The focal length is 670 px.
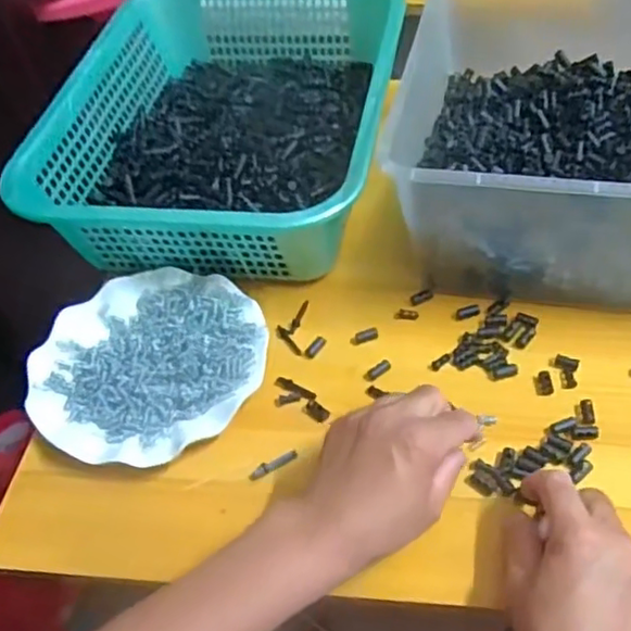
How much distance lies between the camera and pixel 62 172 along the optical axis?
63.9 centimetres

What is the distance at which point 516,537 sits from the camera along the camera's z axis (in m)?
0.404

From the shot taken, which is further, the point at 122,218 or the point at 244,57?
the point at 244,57

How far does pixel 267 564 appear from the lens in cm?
35.4

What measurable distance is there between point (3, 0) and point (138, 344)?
1.930 ft

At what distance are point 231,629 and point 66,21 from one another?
941mm

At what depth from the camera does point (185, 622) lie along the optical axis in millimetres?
329

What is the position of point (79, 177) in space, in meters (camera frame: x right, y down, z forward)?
(-0.213, -0.123, 0.657)

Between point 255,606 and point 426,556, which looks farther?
point 426,556

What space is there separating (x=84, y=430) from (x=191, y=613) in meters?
0.221

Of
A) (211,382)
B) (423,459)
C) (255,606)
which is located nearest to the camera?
(255,606)

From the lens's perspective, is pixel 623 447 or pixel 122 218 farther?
pixel 122 218

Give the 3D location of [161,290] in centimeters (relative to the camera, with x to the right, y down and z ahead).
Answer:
(-12.9, -1.9, 59.2)

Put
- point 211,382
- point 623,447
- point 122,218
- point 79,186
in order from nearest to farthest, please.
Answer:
point 623,447
point 211,382
point 122,218
point 79,186

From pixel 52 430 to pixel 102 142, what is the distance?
1.019 feet

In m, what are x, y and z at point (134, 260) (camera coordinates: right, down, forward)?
(-0.154, -0.045, 0.607)

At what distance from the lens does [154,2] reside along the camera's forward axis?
78.2 cm

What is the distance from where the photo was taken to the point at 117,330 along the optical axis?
0.582 m

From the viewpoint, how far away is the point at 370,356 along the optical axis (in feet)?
1.768

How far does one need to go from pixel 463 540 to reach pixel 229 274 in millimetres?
302

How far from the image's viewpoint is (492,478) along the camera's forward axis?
1.483 ft

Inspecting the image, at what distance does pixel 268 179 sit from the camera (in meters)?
0.610

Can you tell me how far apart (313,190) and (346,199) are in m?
0.092
